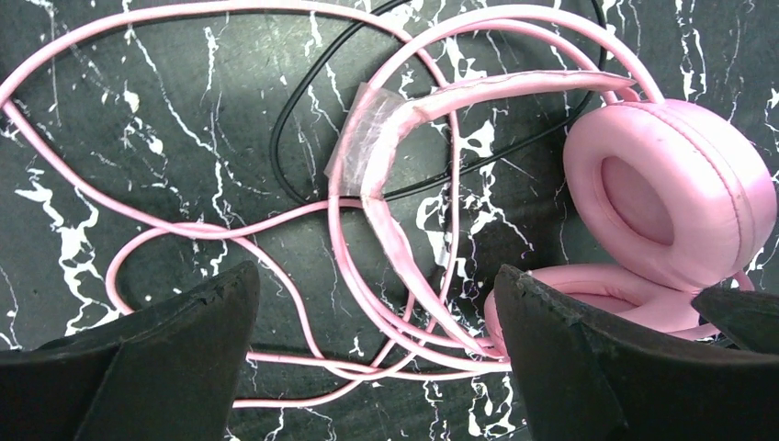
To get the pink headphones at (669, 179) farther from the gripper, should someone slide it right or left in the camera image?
right

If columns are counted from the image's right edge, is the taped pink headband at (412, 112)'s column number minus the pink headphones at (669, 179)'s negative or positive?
positive

